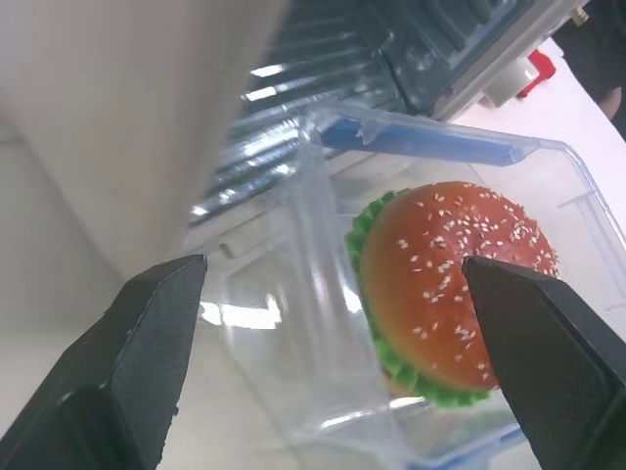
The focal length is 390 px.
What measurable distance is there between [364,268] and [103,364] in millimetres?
134

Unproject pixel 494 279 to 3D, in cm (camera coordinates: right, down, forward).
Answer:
(4.2, 1.0, 8.9)

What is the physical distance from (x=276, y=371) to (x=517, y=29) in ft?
0.846

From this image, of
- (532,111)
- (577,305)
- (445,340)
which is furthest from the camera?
(532,111)

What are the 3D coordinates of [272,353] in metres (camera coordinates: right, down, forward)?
(-0.020, 0.059, 0.193)

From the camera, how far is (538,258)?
7.13 inches

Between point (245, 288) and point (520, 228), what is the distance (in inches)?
5.45

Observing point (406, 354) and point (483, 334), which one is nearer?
point (483, 334)

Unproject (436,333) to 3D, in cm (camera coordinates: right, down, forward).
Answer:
(5.1, 4.0, 15.8)

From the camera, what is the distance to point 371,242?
0.592 feet

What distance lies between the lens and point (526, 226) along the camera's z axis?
0.615 ft

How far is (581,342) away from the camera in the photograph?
6.3 cm

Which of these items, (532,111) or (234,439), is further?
(532,111)

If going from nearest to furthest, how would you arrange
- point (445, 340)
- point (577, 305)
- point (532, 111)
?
point (577, 305) → point (445, 340) → point (532, 111)

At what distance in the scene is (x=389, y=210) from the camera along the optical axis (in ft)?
0.600

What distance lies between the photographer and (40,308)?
16.3 cm

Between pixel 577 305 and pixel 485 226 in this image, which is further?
pixel 485 226

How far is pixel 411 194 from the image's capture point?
185 mm

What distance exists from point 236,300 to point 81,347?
13.5 cm

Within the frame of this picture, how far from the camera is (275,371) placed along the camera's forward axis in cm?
19.1

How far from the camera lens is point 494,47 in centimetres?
25.9

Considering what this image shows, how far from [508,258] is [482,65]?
0.164 meters

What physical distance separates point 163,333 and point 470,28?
28.7cm
